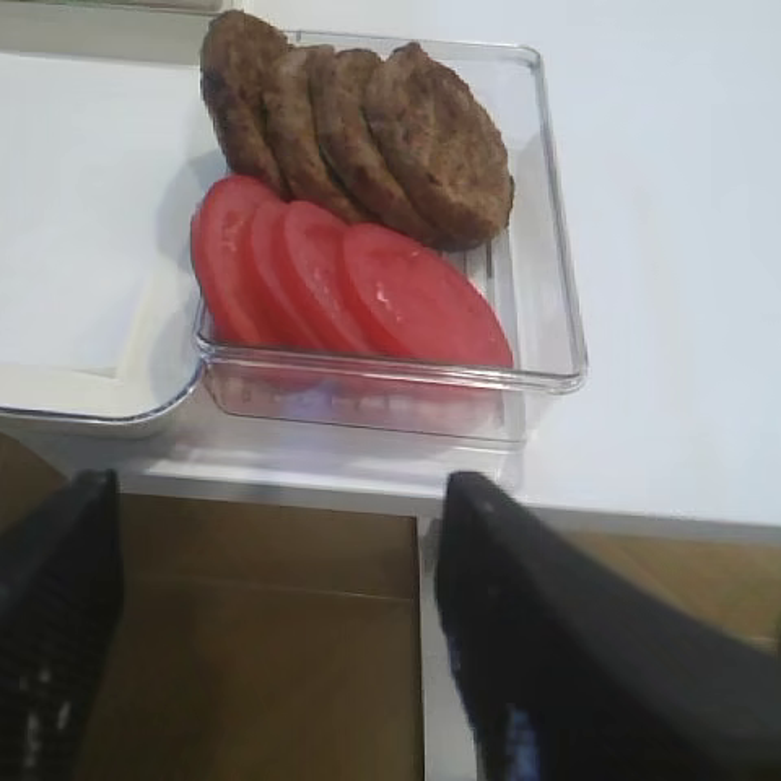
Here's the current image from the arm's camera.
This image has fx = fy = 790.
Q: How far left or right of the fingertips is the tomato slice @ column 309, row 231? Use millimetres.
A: It comes to 11mm to the right.
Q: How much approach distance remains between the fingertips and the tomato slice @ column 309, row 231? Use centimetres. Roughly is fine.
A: Estimated 19cm.
